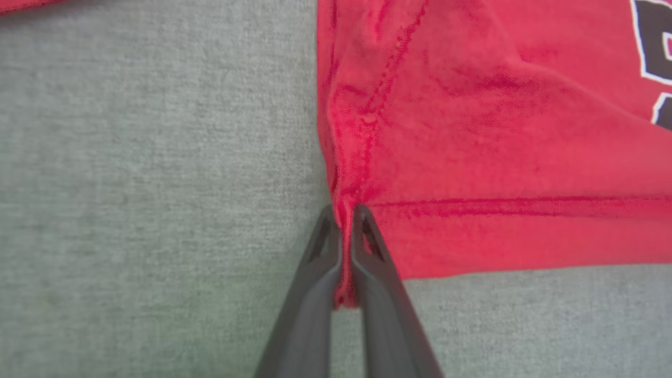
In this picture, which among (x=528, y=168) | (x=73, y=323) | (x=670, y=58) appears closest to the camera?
(x=73, y=323)

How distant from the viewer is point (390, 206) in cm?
10.4

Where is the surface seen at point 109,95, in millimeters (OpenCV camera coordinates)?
(-69, -29, 99)

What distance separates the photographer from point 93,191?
9.6 cm

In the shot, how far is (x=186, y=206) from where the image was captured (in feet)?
0.32

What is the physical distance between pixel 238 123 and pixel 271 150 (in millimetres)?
13

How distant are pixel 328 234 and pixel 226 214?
34 millimetres

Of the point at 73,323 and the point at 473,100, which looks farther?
the point at 473,100

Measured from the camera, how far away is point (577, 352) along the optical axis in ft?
0.36

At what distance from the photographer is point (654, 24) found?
13.8 centimetres

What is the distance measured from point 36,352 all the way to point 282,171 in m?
0.09

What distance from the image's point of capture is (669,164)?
118 millimetres

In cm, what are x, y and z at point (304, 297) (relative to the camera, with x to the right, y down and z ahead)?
(-0.7, 2.4, 6.8)

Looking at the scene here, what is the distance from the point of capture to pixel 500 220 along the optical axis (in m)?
0.11

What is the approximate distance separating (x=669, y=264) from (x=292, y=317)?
161 millimetres

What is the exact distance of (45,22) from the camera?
0.10 metres

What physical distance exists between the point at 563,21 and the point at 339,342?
0.515 feet

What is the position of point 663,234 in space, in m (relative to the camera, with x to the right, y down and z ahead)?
(0.140, 0.020, 0.123)

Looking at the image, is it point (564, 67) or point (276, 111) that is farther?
point (564, 67)

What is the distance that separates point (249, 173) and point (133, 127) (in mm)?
37

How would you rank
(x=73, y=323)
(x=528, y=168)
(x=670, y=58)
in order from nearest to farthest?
(x=73, y=323) → (x=528, y=168) → (x=670, y=58)

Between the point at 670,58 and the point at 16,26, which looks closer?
the point at 16,26

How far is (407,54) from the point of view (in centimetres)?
11.0
